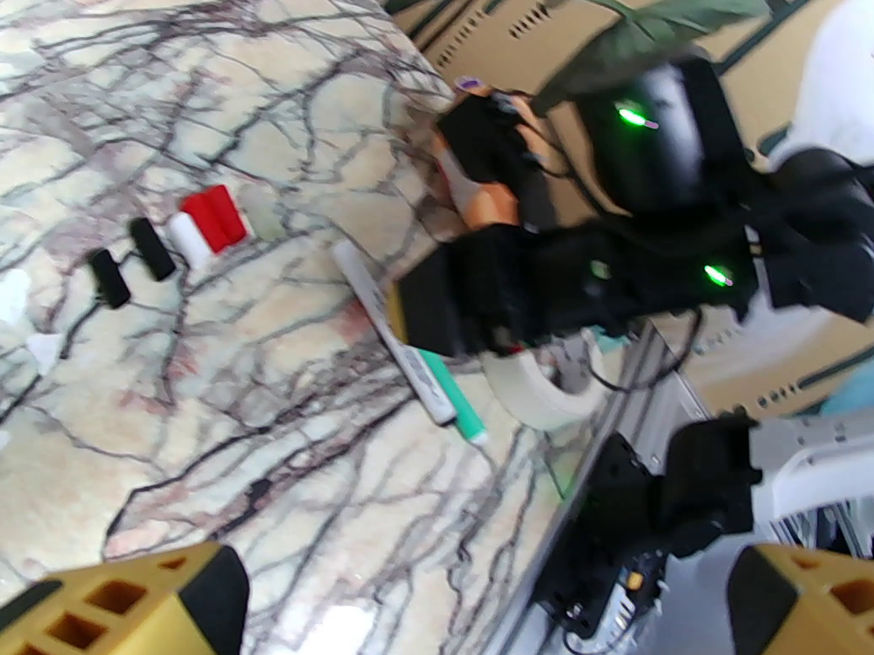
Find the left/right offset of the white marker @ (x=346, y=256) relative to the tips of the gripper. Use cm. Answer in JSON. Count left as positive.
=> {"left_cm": 8.3}
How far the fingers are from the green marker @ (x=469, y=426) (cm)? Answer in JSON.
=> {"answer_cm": 29.0}
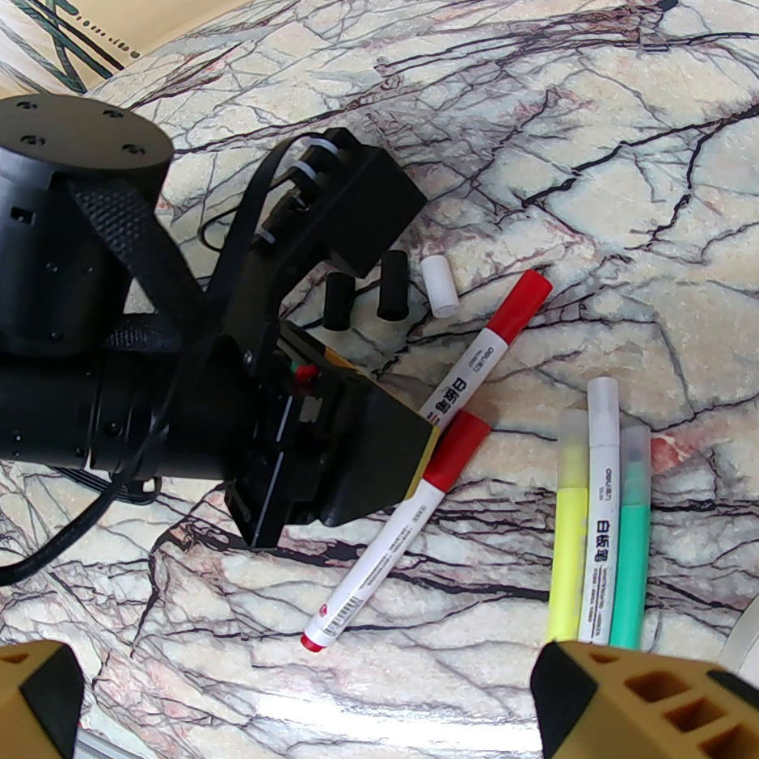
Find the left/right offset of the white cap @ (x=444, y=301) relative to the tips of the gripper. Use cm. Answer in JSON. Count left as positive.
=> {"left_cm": -6.5}
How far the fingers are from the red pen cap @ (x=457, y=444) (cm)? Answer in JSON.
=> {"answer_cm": 16.9}
